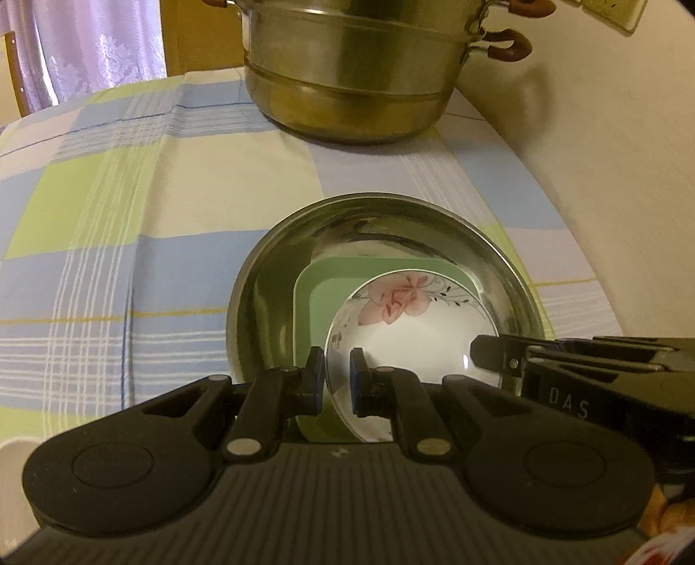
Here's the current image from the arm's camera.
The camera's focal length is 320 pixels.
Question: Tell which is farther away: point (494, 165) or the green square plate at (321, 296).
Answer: point (494, 165)

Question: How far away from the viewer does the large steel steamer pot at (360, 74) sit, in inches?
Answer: 10.0 in

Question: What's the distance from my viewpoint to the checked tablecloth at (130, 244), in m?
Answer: 0.235 m

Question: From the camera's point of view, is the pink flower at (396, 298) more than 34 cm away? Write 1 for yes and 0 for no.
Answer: 0

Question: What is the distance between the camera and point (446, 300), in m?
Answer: 0.188 m

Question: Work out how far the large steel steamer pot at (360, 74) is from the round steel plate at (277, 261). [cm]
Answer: 19.0 cm

